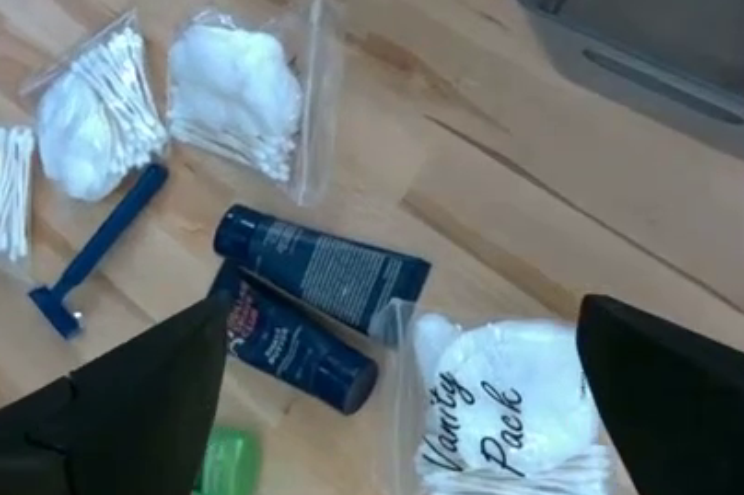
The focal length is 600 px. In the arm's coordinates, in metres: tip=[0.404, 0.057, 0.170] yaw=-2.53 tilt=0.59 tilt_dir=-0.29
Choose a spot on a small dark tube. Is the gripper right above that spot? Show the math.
Small dark tube: pixel (279, 341)
Where the gripper would land: (534, 302)
Offset right in the picture ≈ -0.119 m
Offset up in the picture ≈ -0.019 m
Picture right, in the arm's axes = (cos(yaw), sin(yaw)) = (cos(-2.53), sin(-2.53)) = (-0.819, -0.574)
Picture up, in the arm's axes = (-sin(yaw), cos(yaw)) = (0.574, -0.819)
Move = offset right × picture right + offset up × picture up = -0.119 × (-0.819, -0.574) + (-0.019) × (0.574, -0.819) = (0.087, 0.084) m
Goal = tip + move = (0.404, 0.057) + (0.087, 0.084) = (0.491, 0.141) m
Length of the move = √(0.087² + 0.084²) = 0.121 m
Lined up (within 0.02 m)? 0.121 ≥ 0.02, so no
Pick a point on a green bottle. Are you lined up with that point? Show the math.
Green bottle: pixel (229, 473)
Where the gripper would land: (534, 302)
Offset right in the picture ≈ -0.139 m
Offset up in the picture ≈ -0.082 m
Picture right, in the arm's axes = (cos(yaw), sin(yaw)) = (cos(-2.53), sin(-2.53)) = (-0.819, -0.574)
Picture up, in the arm's axes = (-sin(yaw), cos(yaw)) = (0.574, -0.819)
Move = offset right × picture right + offset up × picture up = -0.139 × (-0.819, -0.574) + (-0.082) × (0.574, -0.819) = (0.067, 0.147) m
Goal = tip + move = (0.404, 0.057) + (0.067, 0.147) = (0.471, 0.204) m
Length of the move = √(0.067² + 0.147²) = 0.162 m
Lined up (within 0.02 m)? 0.162 ≥ 0.02, so no
